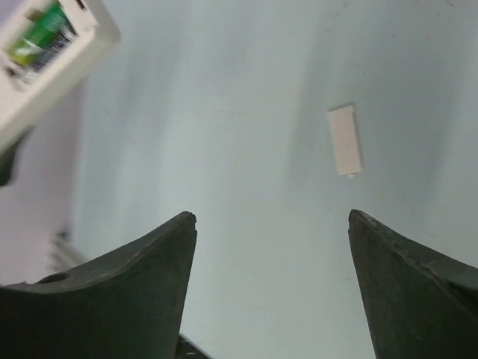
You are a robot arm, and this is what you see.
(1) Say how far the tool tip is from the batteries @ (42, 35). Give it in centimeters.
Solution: Roughly 14.0 centimetres.
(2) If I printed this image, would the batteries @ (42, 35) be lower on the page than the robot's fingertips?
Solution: No.
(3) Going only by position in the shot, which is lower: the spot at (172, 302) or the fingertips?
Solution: The spot at (172, 302).
